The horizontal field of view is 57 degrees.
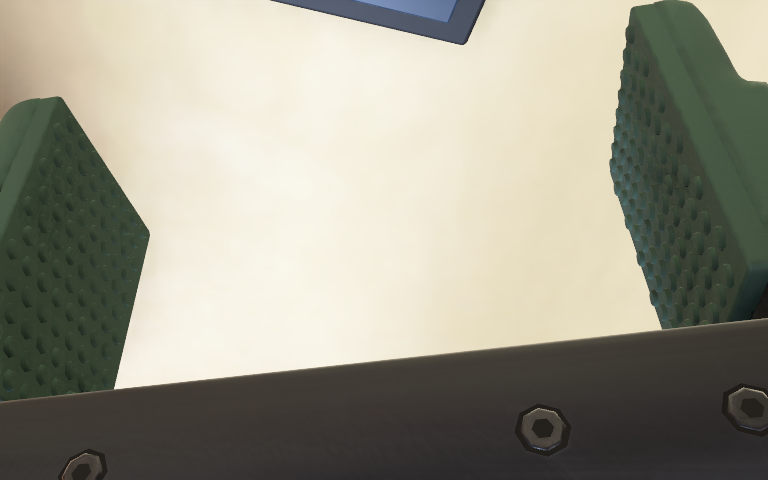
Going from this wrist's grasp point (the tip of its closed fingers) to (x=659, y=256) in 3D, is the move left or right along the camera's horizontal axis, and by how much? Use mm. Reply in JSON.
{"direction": "right", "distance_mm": 49}

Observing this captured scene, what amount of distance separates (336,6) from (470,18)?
4.1 centimetres

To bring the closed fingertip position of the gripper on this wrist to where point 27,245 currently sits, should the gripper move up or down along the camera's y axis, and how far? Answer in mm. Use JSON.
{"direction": "down", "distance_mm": 20}

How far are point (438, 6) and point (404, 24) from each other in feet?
0.041

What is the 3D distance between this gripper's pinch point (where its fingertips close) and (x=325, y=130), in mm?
141

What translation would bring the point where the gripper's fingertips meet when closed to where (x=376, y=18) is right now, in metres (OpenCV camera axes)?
(0.003, -0.049, 0.086)

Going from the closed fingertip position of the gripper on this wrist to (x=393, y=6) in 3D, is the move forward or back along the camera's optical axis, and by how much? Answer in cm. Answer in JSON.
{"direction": "forward", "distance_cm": 8.0}

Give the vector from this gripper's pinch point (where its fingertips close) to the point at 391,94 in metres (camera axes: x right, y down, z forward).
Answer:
(0.008, -0.034, 0.126)

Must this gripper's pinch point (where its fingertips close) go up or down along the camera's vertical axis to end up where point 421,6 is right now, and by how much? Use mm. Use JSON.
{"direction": "up", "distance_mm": 51}

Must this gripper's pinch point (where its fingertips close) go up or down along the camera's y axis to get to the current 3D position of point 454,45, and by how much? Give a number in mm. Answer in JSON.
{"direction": "up", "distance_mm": 47}

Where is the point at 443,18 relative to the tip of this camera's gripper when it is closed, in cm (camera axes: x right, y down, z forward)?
(2.3, -4.8, 8.4)

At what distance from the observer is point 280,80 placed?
0.819 feet

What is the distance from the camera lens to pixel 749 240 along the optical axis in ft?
0.261

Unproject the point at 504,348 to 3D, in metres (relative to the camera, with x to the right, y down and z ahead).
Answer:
(0.012, 0.011, 0.068)

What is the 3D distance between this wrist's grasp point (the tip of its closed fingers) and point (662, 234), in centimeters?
5.6

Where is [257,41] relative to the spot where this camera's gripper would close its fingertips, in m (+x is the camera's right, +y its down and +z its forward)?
(-0.037, -0.048, 0.107)

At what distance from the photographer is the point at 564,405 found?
6.3 centimetres

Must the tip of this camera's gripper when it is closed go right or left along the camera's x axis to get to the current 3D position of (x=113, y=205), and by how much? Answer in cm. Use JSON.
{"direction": "left", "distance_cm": 4.6}

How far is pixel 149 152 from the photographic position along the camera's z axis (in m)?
0.274
